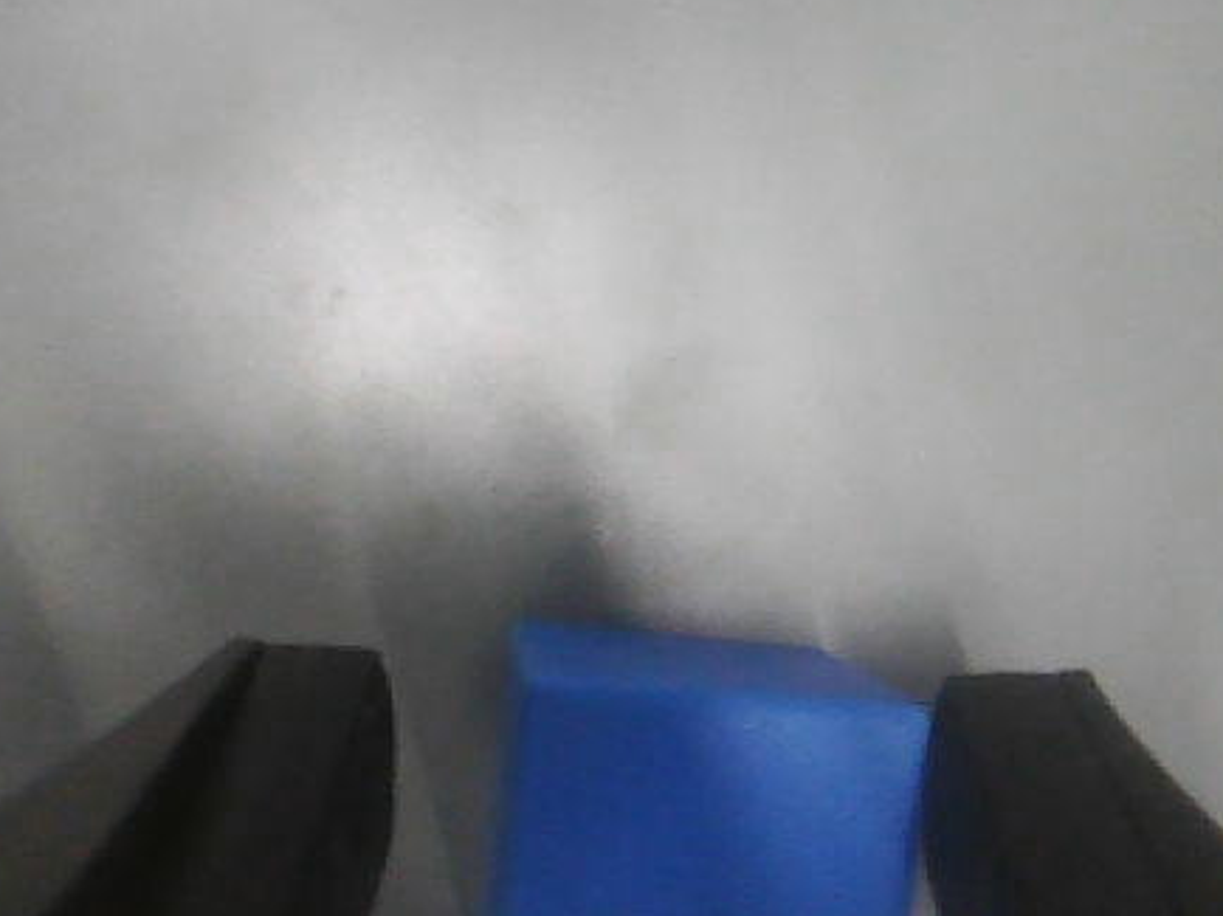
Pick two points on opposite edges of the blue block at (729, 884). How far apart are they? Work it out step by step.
Real span ~ 3.4 cm
Endpoints: (497, 864), (909, 900)
Apparent span = sqrt((909 - 497)**2 + (900 - 864)**2) = 414 px
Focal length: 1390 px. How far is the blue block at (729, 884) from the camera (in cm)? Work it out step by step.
Distance from the camera = focal length * real span / apparent span = 1390 * 3.4 / 414 = 11.4 cm
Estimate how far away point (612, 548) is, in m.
0.151
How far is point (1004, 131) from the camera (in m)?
0.157
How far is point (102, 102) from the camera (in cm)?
14.7
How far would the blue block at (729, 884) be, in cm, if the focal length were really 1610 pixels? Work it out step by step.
Distance from the camera = focal length * real span / apparent span = 1610 * 3.4 / 414 = 13.2 cm
